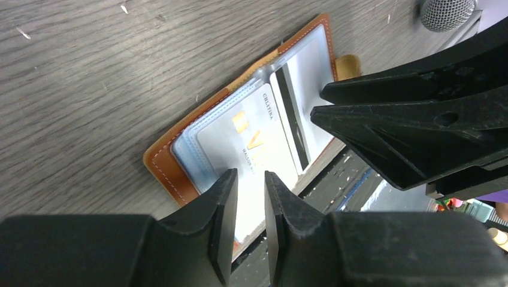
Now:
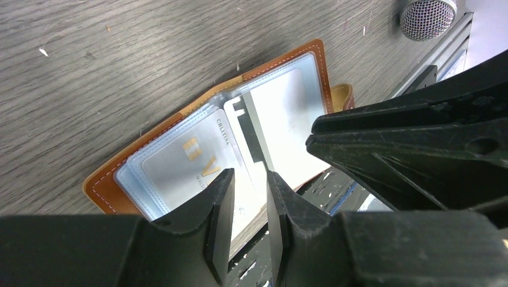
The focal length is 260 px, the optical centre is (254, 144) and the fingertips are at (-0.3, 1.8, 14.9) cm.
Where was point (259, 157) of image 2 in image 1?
[297, 131]
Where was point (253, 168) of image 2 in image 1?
[292, 141]
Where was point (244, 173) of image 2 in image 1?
[284, 146]
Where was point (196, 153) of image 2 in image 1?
[244, 126]
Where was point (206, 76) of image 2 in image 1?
[255, 48]
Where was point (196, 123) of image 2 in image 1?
[245, 96]
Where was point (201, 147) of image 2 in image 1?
[248, 120]
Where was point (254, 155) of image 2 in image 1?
[293, 129]
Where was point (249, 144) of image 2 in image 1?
[289, 119]
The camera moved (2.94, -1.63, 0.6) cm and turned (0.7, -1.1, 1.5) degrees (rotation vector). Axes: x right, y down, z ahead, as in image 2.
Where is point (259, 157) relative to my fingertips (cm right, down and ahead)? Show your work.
In image 1: (297, 131)
Lens distortion: small
With the camera's turn undone = (297, 131) rotated by (-0.7, 1.1, -1.5) degrees = (302, 133)
Parallax in x = 302 − 259 = 43 px
Pixels from centre = 302 − 254 = 48 px
Depth = (focal length × move right − pixels from centre × move ahead) ÷ parallax = (260 × 2.94 − 48 × 0.6) ÷ 43 = (764.4 − 28.8) ÷ 43 = 735.6 ÷ 43 = 17.1 cm
Right of the camera = (x − centre x) × depth ÷ focal length = (259 − 254) × 17.1 ÷ 260 = 0.3 cm
Down from the camera = (y − centre y) × depth ÷ focal length = (157 − 144) × 17.1 ÷ 260 = 0.9 cm
From the fingertips = (right, down, depth) − fingertips = (0.3, 0.9, 17.1) − (-0.3, 1.8, 14.9) = (0.6, -0.9, 2.2) cm
Between the fingers? no
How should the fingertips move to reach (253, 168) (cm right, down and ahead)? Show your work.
In image 1: (292, 141)
Lens distortion: small
With the camera's turn undone = (292, 141) rotated by (-0.7, 1.1, -1.5) degrees = (297, 143)
Parallax in x = 297 − 253 = 44 px
Pixels from centre = 297 − 254 = 43 px
Depth = (focal length × move right − pixels from centre × move ahead) ÷ parallax = (260 × 2.94 − 43 × 0.6) ÷ 44 = (764.4 − 25.8) ÷ 44 = 738.6 ÷ 44 = 16.8 cm
Right of the camera = (x − centre x) × depth ÷ focal length = (253 − 254) × 16.8 ÷ 260 = -0.1 cm
Down from the camera = (y − centre y) × depth ÷ focal length = (168 − 144) × 16.8 ÷ 260 = 1.6 cm
From the fingertips = (right, down, depth) − fingertips = (-0.1, 1.6, 16.8) − (-0.3, 1.8, 14.9) = (0.2, -0.2, 1.9) cm
Between the fingers? maybe
